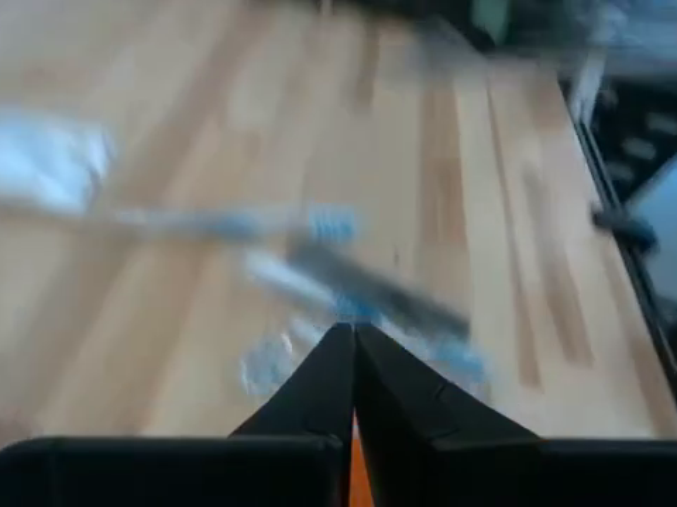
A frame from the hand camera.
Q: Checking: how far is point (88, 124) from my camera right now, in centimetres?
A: 34.0 cm.
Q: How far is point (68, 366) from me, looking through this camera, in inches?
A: 8.9 in.
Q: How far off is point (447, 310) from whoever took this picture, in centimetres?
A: 31.3 cm.
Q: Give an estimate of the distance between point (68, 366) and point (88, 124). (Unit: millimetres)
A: 201 mm.
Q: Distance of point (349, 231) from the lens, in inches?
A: 13.3 in.
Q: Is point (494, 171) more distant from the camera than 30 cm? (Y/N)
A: Y.
